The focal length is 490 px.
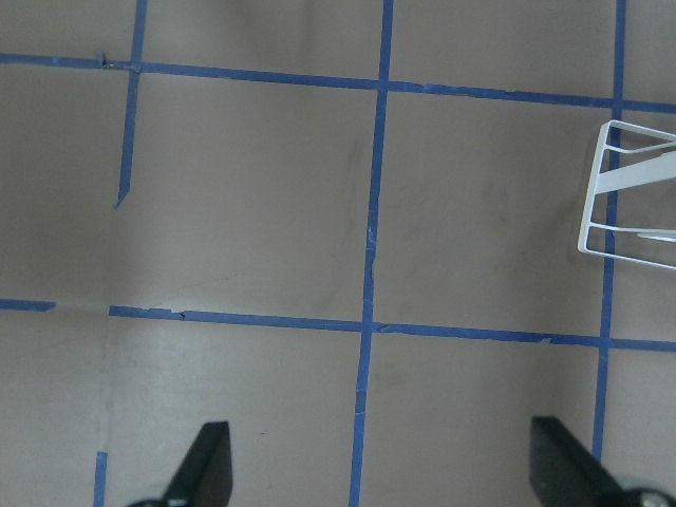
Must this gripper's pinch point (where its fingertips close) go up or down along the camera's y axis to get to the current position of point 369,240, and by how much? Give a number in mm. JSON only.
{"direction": "up", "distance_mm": 71}

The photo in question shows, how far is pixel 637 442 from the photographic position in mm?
489

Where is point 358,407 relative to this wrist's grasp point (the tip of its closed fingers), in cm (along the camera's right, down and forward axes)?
(0.6, 9.3, 32.2)

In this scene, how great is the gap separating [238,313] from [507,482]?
314 millimetres

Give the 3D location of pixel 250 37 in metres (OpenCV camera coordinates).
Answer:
(-0.088, -0.213, 0.484)

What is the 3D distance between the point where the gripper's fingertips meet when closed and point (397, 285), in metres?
0.328

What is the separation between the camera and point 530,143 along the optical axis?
1.606ft

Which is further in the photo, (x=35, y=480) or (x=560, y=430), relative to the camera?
(x=35, y=480)

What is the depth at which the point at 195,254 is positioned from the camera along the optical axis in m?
0.480

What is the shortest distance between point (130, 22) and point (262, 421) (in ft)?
1.353

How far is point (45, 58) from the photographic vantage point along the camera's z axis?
0.478 meters

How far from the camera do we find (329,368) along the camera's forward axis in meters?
0.482

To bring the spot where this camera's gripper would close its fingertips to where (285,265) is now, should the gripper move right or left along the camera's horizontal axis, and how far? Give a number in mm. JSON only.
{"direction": "left", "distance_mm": 65}

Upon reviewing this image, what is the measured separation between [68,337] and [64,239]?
3.75 inches

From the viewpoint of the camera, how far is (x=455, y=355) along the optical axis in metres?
0.485

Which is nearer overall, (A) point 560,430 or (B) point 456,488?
(A) point 560,430

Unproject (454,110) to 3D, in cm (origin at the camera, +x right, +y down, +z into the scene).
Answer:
(11.4, -14.2, 48.8)

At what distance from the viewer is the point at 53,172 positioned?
18.75 inches

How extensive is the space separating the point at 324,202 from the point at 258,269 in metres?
0.093

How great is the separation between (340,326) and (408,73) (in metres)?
0.260

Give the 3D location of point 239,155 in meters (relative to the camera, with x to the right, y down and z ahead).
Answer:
(-0.099, -0.096, 0.482)

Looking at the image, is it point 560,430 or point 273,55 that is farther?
point 273,55

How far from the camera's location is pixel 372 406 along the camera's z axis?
48.2 cm

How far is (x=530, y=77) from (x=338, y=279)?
278 mm

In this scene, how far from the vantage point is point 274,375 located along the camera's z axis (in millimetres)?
480
